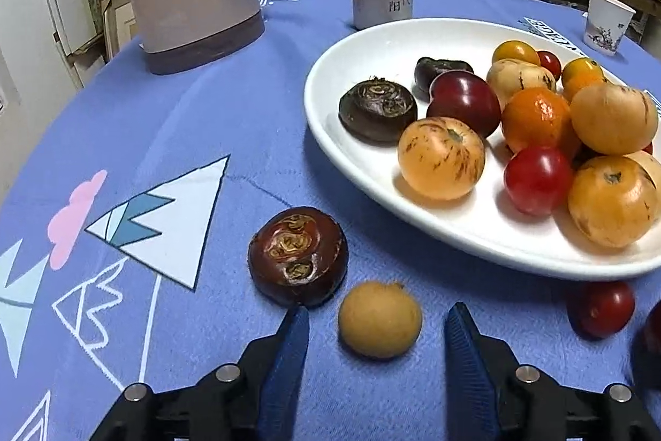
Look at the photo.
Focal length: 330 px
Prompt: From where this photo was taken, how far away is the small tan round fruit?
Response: Depth: 10.3 cm.

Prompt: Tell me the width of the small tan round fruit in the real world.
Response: Around 2.9 cm across.

